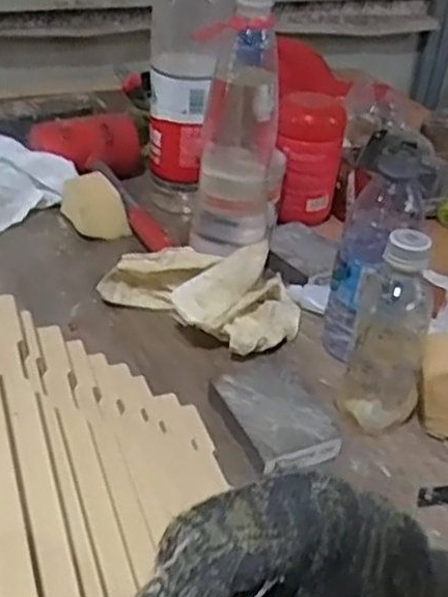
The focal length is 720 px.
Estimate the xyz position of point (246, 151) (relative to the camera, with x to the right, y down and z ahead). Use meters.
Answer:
(0.022, -0.144, 0.716)

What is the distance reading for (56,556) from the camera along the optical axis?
1.018ft

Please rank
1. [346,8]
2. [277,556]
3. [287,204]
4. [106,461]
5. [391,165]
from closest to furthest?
[277,556] < [106,461] < [391,165] < [287,204] < [346,8]

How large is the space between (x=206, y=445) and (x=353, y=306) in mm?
180

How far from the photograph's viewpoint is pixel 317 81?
1.142 metres

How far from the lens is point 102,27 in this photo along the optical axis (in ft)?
4.009

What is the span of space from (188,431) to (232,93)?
1.025 feet

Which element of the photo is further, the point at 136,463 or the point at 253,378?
the point at 253,378

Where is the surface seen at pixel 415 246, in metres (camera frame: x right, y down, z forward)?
(0.134, -0.036, 0.509)

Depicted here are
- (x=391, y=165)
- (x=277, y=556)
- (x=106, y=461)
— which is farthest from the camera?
(x=391, y=165)

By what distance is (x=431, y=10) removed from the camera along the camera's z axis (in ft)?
4.726

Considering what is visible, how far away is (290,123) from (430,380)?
36.8 centimetres

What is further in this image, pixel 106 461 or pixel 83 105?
pixel 83 105

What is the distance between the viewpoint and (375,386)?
572 mm

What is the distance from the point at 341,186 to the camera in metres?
0.881

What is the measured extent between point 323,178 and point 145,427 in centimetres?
43.8

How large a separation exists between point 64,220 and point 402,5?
862 millimetres

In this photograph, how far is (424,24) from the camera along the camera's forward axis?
4.675 ft

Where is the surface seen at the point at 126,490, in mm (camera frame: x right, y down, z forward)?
(-55, 109, 400)

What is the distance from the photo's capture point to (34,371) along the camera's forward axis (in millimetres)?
434

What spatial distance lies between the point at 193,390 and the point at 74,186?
34.5cm

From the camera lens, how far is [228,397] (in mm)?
571

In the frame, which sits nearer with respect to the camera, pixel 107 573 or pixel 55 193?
pixel 107 573
